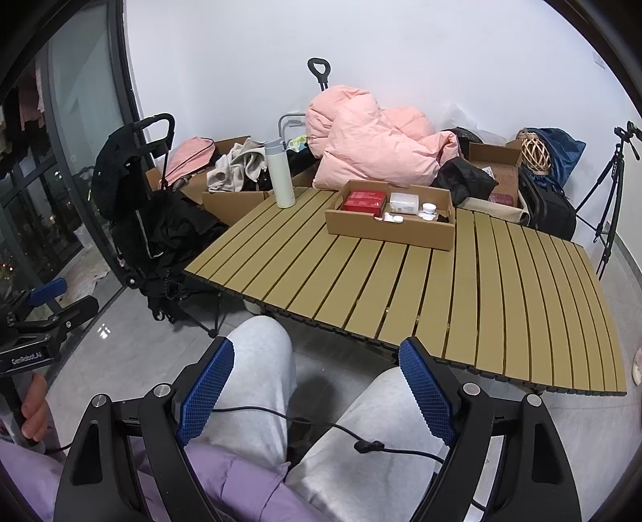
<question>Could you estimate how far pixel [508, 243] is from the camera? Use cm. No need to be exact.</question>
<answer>52 centimeters.</answer>
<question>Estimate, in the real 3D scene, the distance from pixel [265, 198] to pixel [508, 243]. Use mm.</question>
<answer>850 millimeters.</answer>
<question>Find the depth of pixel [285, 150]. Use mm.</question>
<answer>670 millimeters.</answer>
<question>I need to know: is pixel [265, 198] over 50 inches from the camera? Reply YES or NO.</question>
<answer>NO.</answer>
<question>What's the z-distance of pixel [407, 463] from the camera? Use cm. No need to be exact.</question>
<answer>22 centimeters.</answer>
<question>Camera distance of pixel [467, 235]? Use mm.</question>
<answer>565 millimeters.</answer>
